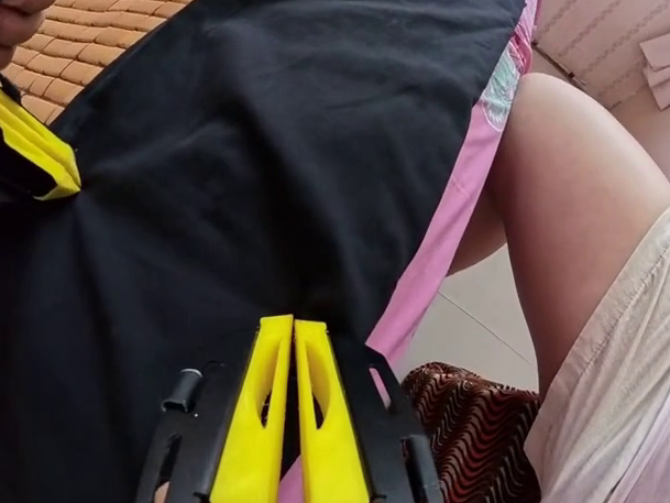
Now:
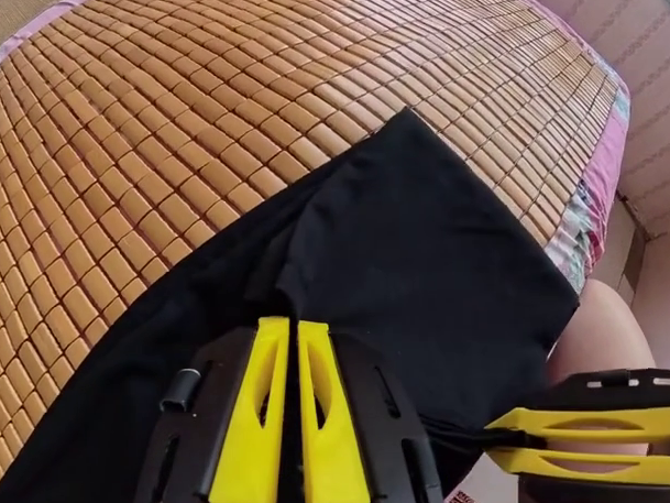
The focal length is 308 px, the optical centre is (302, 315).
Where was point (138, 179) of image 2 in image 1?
[43, 68]
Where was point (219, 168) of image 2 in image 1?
[110, 32]
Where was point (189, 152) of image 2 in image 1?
[85, 33]
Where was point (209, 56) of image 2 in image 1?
out of view
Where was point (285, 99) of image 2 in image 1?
out of view
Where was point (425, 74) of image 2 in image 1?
out of view
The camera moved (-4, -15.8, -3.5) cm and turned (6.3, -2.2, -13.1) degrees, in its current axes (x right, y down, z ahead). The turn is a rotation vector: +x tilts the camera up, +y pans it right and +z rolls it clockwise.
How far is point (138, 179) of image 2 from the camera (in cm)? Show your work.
In image 1: (43, 68)
Lens distortion: too large to triangulate
Depth by eye ≈ 25.9 cm
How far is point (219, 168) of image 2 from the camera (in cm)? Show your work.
In image 1: (110, 32)
Lens distortion: too large to triangulate
Depth by eye ≈ 26.0 cm
